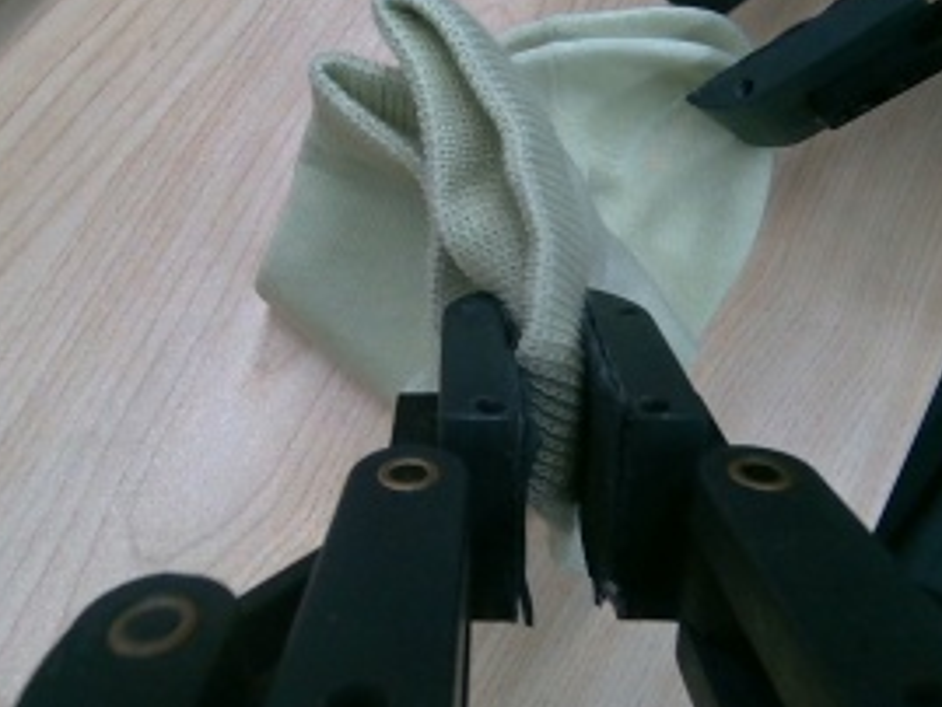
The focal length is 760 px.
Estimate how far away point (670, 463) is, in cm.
7.4
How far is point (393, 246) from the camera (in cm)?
12.5
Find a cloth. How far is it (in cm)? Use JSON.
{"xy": [516, 173], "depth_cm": 9.8}
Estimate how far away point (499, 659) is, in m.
0.15
